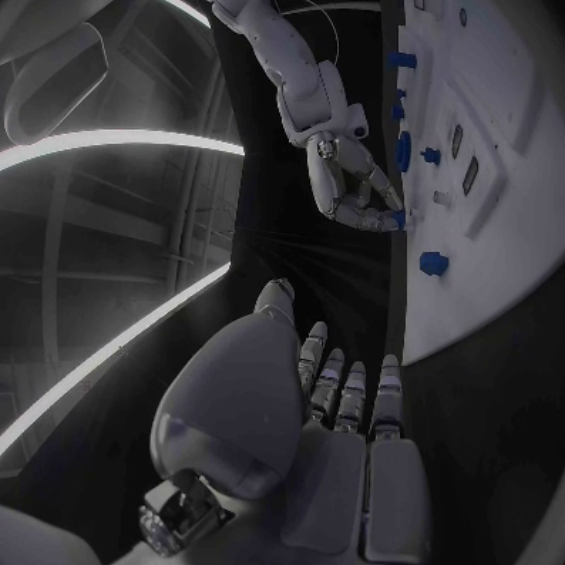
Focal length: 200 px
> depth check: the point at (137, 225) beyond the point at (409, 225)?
Yes
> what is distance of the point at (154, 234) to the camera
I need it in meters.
Roughly 2.0 meters
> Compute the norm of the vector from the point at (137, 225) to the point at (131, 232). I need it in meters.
Roughly 0.1 meters
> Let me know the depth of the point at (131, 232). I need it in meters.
Roughly 1.7 meters
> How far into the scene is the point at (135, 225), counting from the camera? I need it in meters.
Roughly 1.7 meters
